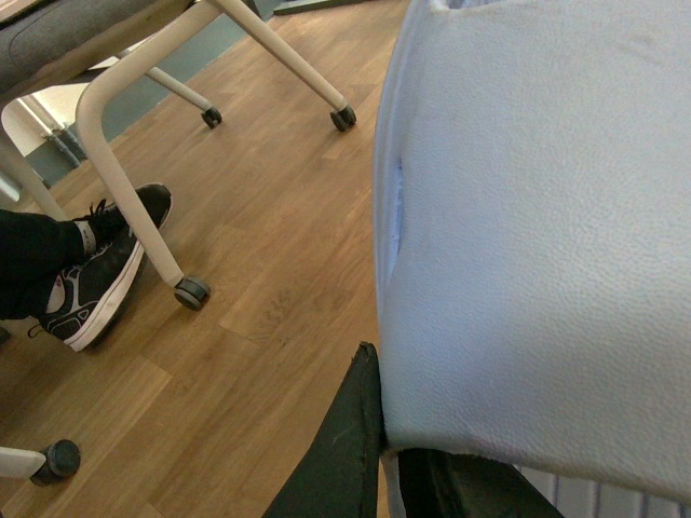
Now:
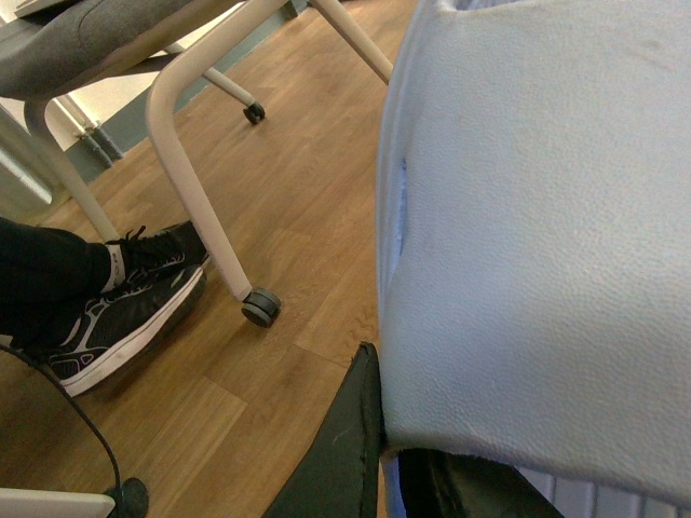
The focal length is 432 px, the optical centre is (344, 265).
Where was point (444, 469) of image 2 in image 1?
on the gripper
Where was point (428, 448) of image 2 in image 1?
on the gripper
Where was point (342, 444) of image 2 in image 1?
on the gripper
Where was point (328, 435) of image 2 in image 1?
on the gripper
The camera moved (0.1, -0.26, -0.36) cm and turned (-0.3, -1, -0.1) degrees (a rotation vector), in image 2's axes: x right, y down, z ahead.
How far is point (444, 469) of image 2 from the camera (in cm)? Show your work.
In image 1: it moves with the camera, so can't triangulate
Depth ≈ 6.1 cm
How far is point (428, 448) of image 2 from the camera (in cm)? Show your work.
In image 1: it moves with the camera, so can't triangulate
Depth ≈ 6.3 cm
